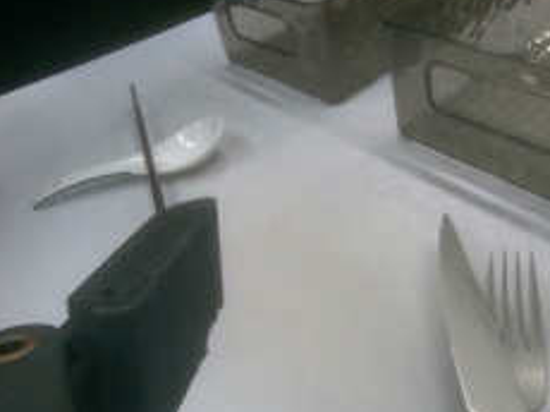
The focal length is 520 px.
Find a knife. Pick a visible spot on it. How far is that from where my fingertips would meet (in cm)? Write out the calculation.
Where the fingertips would meet: at (389, 224), depth: about 11.2 cm
Knife: at (496, 403), depth: about 17.7 cm
Ahead = object depth - fingertip depth = 17.7 - 11.2 = 6.5 cm
Right of the fingertips: about 4.2 cm
Down from the fingertips: about 6.5 cm
Total distance = sqrt(ahead^2 + right^2 + down^2) = sqrt(6.5^2 + 4.2^2 + 6.5^2) = 10.1 cm
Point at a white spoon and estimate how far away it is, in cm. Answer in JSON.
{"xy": [185, 149], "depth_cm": 35.1}
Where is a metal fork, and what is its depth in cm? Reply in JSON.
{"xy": [520, 324], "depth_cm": 21.4}
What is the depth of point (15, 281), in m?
0.283
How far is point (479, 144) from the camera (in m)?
0.284
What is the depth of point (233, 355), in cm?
22.6
